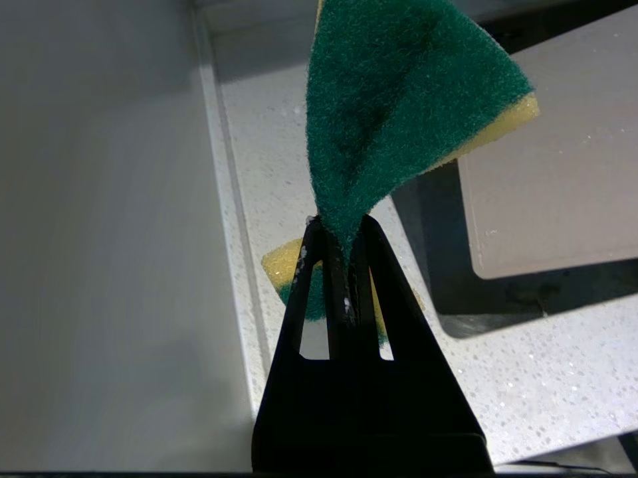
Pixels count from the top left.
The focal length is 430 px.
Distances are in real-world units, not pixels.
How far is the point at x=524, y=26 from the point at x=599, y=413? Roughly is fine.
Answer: around 51 centimetres
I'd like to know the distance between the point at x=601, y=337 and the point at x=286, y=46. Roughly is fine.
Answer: around 50 centimetres
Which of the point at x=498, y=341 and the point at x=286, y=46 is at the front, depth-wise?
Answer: the point at x=498, y=341
